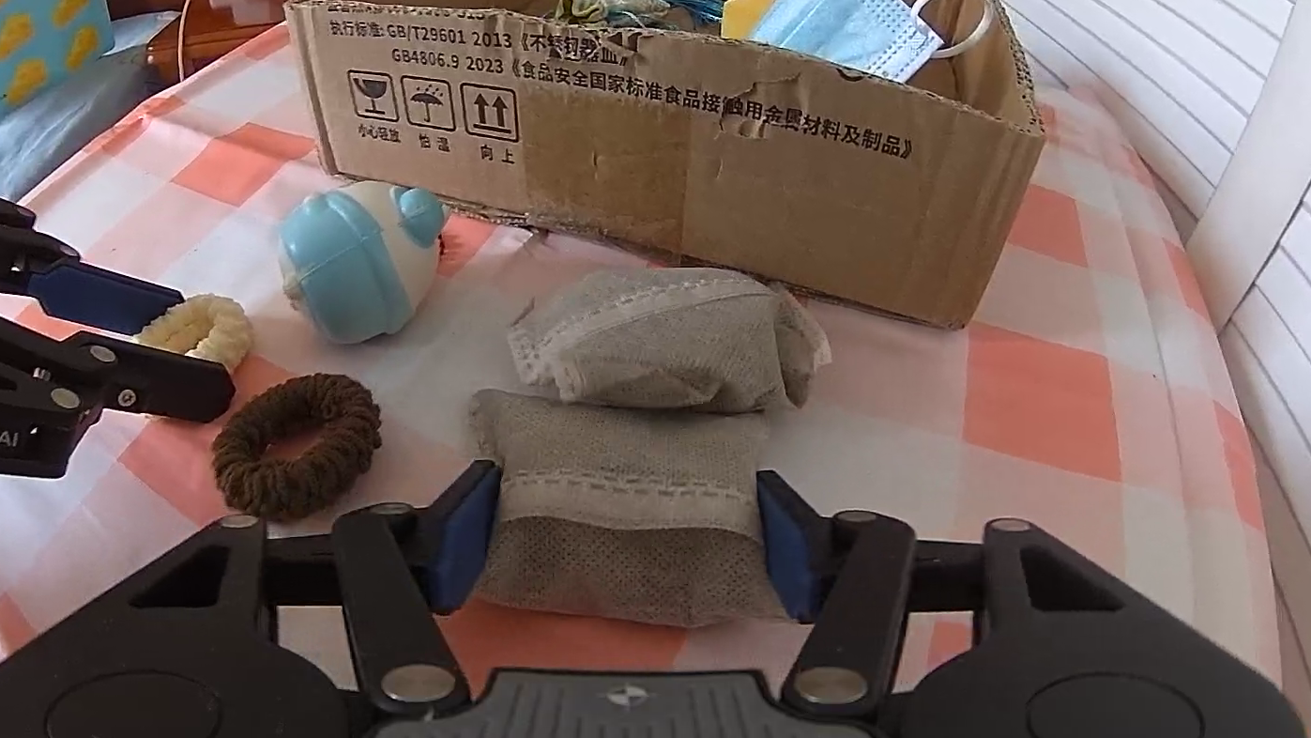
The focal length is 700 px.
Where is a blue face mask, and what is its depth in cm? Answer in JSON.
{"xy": [840, 11], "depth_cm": 20.7}
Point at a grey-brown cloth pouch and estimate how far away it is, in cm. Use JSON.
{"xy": [632, 516], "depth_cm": 13.4}
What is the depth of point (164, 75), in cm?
55.0
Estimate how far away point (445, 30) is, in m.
0.195
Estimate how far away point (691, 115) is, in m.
0.188
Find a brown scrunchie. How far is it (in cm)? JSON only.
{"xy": [266, 486], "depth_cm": 14.4}
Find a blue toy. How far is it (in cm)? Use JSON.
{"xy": [360, 249], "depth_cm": 17.4}
